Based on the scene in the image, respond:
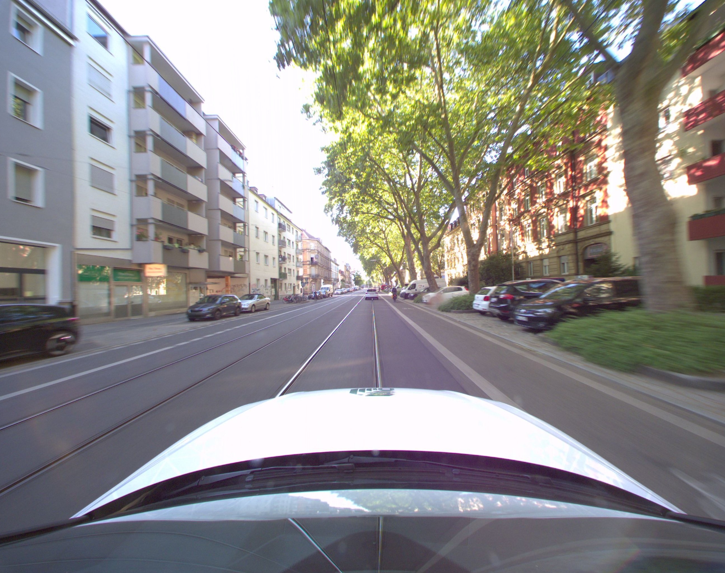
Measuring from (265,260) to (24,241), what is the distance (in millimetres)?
27435

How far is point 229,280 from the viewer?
29391 mm

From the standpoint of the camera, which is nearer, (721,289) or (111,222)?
(721,289)

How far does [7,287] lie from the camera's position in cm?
1350

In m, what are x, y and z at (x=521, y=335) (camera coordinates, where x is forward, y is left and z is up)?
(8.28, -4.89, -1.47)

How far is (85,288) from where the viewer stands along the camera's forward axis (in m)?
14.8

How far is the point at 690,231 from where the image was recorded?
13.4m

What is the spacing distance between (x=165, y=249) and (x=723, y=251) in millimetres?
31833

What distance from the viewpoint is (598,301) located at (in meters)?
7.85

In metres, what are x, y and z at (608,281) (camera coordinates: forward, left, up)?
(8.09, -7.45, 0.14)

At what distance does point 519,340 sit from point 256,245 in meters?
34.6

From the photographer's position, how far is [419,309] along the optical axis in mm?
18669

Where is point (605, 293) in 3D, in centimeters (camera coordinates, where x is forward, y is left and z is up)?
(813, -740, -22)

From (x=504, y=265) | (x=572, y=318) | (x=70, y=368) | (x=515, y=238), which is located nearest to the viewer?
(x=70, y=368)

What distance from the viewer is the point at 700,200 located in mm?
13517

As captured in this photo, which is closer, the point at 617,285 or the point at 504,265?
the point at 617,285

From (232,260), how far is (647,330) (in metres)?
28.8

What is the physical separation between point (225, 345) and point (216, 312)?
938 centimetres

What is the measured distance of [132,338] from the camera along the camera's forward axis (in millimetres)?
10583

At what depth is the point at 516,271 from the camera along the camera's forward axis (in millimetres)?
29372

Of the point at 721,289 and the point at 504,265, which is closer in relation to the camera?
the point at 721,289

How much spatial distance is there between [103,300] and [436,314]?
18.9 m

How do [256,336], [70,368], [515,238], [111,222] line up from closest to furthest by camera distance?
[70,368] → [256,336] → [111,222] → [515,238]
